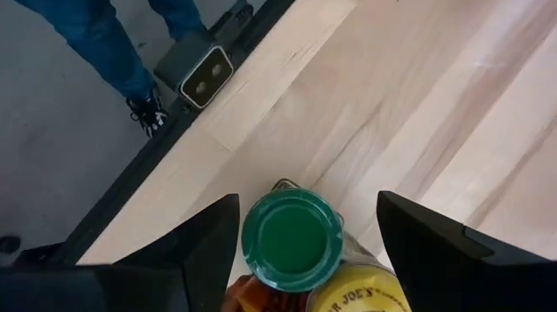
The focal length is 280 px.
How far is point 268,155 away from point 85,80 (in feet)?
3.429

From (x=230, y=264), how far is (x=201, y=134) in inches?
6.30

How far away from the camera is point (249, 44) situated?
240 millimetres

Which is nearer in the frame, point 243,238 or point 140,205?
point 243,238

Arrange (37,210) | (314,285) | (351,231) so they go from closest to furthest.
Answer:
(314,285) < (351,231) < (37,210)

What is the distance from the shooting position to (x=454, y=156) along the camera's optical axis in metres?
0.224

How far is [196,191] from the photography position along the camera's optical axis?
23.0cm

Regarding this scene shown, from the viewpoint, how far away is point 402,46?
0.236 metres

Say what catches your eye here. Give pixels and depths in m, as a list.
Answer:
- yellow-lidded jar (370,294): 0.113 m

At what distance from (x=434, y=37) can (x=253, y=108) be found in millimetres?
164

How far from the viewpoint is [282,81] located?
0.237 m

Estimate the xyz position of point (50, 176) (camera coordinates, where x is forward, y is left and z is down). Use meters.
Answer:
(0.961, 0.783, 0.069)

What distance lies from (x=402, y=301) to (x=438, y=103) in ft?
0.570

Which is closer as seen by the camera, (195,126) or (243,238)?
(243,238)

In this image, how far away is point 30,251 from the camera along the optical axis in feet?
0.767

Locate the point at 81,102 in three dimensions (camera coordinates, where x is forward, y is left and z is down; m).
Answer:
(0.978, 0.688, -0.186)

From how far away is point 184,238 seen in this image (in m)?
0.069

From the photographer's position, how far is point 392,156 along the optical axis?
226 millimetres
